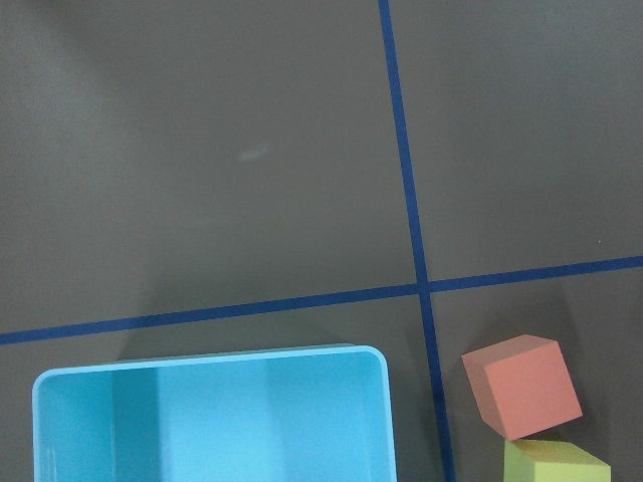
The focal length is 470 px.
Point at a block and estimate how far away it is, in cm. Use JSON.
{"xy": [518, 376], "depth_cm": 36.4}
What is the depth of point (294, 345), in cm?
42.1
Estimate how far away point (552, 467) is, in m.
0.359
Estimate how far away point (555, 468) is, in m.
0.358
